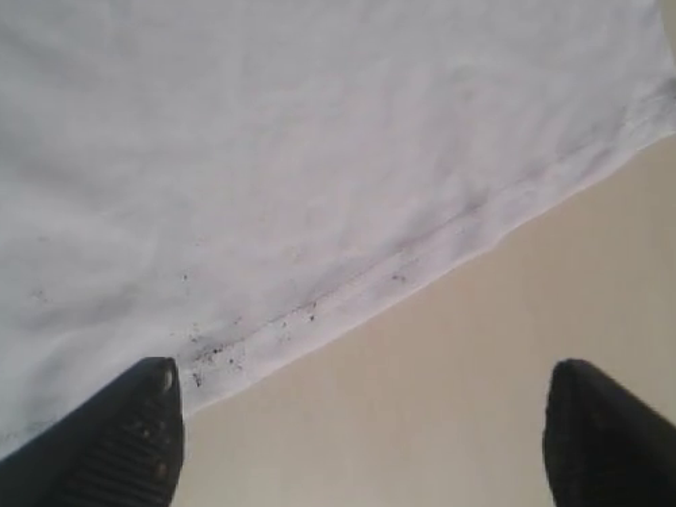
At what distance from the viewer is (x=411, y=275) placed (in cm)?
28.7

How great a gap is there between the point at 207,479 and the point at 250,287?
0.253ft

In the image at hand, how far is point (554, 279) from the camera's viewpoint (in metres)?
0.325

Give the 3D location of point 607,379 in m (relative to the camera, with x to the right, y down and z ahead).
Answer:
(0.044, 0.020, 0.108)

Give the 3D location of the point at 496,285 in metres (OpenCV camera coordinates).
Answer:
(0.074, 0.015, 0.310)

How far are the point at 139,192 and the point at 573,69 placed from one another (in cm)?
20.4

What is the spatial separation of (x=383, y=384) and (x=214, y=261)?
9.6 cm

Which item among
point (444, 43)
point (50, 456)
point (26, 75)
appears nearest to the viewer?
point (50, 456)

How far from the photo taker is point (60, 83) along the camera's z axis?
0.218 metres

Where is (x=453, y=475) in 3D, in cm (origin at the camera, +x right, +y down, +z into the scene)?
(5.5, 10.5, 32.1)

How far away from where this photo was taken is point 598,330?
1.132 ft

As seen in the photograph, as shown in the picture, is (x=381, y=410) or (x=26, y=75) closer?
(x=26, y=75)

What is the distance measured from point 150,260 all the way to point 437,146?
0.126 metres

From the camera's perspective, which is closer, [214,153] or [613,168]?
[214,153]

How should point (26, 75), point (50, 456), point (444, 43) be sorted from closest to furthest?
point (50, 456), point (26, 75), point (444, 43)

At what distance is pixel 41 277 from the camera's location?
224mm

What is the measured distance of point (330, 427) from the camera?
0.938 feet

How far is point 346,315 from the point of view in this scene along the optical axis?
0.273 meters

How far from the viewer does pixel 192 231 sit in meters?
0.243

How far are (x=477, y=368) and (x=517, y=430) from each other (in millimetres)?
45

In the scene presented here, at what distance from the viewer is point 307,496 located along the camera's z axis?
289mm

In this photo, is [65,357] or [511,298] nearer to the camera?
[65,357]

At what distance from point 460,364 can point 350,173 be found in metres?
0.108
